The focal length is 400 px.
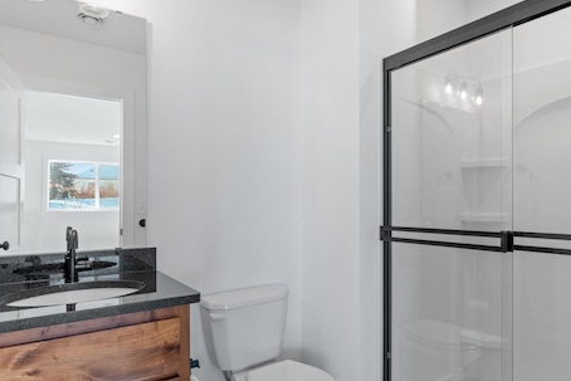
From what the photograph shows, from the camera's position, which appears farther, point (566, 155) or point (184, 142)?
point (184, 142)

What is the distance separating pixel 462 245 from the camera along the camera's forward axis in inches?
69.1

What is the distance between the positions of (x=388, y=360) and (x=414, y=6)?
6.31ft

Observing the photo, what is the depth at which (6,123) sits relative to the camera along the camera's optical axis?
153 centimetres

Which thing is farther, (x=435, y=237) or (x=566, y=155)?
(x=435, y=237)

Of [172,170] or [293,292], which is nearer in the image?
[172,170]

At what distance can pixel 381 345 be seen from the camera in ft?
6.64

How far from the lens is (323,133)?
2165mm

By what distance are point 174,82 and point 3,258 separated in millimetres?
1000

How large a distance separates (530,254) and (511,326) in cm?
31

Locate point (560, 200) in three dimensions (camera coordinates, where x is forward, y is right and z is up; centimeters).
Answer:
(149, 102, -4)

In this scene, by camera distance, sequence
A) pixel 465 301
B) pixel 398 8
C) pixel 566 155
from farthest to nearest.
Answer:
pixel 398 8 → pixel 465 301 → pixel 566 155

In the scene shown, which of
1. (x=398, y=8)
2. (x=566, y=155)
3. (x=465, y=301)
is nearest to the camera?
(x=566, y=155)

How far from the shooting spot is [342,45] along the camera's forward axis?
80.9 inches

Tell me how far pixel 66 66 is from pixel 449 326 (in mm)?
2034

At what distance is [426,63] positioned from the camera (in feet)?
6.17

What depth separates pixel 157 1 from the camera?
1832mm

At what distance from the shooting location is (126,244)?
1.75m

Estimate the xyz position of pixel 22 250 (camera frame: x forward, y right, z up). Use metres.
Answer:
(1.54, -1.01, -0.23)

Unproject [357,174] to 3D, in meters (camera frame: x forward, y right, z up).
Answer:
(1.96, 0.36, 0.08)

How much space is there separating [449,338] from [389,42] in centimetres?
151

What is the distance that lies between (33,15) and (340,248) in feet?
5.48

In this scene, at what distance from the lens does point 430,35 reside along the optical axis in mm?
2388
